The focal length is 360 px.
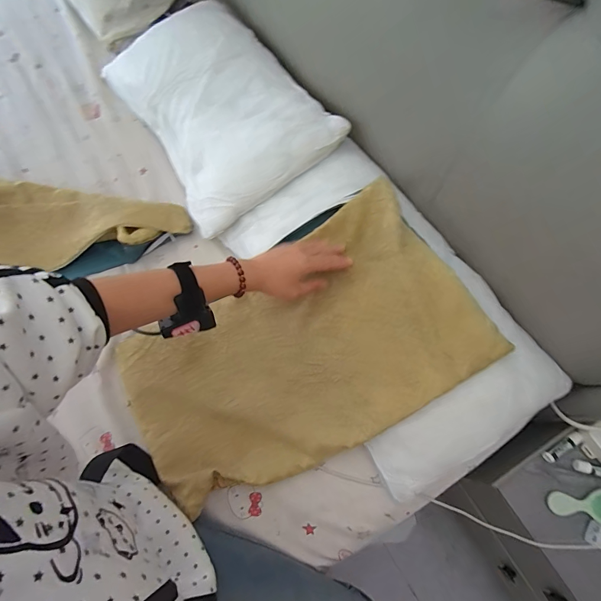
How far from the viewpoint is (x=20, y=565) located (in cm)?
19.4

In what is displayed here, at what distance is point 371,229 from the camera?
55.3 cm

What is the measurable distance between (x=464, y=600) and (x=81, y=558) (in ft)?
3.158

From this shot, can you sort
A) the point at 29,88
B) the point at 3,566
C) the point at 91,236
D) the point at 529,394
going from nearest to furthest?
1. the point at 3,566
2. the point at 529,394
3. the point at 91,236
4. the point at 29,88

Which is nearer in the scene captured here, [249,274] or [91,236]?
[249,274]

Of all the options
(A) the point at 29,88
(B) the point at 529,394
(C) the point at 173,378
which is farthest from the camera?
(A) the point at 29,88

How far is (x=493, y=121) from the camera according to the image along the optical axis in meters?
0.431

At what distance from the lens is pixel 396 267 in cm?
51.2

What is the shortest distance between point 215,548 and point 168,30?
0.937 m

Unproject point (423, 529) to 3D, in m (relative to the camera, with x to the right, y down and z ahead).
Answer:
(0.327, 0.608, 0.927)

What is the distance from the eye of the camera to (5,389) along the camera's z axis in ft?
0.799

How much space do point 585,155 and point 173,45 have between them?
737mm

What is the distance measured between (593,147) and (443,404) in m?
0.342

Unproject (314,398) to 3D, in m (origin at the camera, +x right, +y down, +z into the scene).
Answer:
(0.021, 0.154, 0.551)

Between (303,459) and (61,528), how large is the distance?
34.7cm

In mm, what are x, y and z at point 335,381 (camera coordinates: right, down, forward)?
(53, 124, 536)

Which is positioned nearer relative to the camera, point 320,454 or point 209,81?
point 320,454

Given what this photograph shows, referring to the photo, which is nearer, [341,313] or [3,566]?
[3,566]

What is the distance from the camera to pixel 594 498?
1.754 ft

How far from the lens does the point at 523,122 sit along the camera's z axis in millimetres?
419

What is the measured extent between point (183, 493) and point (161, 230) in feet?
1.454

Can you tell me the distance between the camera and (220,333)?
24.21 inches

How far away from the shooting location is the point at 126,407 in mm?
581
